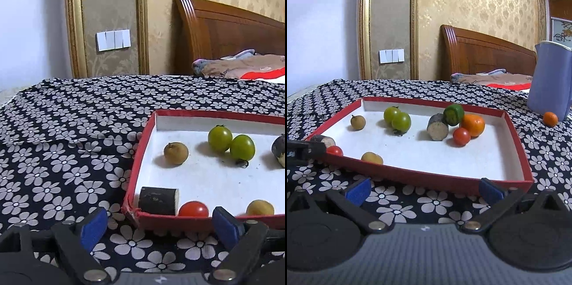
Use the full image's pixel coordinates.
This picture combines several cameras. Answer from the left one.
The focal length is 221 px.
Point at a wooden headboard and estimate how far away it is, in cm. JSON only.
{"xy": [230, 36], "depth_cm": 131.9}
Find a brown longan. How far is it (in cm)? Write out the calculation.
Position in the image: (176, 153)
Edge pixels: (163, 154), (188, 154)
Span in the image = 188 - 163 = 25 px
Real span ≈ 3.1 cm
Distance = focal length × real span / span in the image = 221 × 3.1 / 25 = 27.4 cm
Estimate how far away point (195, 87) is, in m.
0.536
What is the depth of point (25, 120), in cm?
40.9
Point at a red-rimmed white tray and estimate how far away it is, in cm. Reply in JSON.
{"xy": [226, 185], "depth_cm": 24.6}
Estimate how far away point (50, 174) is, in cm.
26.7
